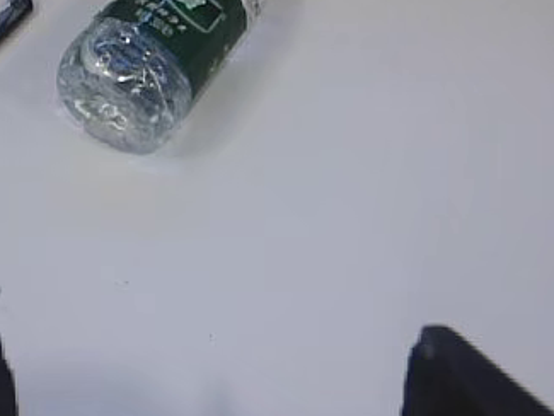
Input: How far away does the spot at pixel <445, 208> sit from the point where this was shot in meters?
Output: 0.40
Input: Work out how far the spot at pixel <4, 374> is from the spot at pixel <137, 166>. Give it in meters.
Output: 0.29
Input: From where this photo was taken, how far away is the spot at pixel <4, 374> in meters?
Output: 0.11
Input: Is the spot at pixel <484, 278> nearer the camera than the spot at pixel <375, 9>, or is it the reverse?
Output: spot at pixel <484, 278>
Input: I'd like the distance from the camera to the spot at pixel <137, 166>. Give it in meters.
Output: 0.40
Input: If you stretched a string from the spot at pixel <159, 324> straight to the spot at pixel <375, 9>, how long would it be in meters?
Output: 0.22
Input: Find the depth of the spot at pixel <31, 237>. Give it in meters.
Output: 0.37
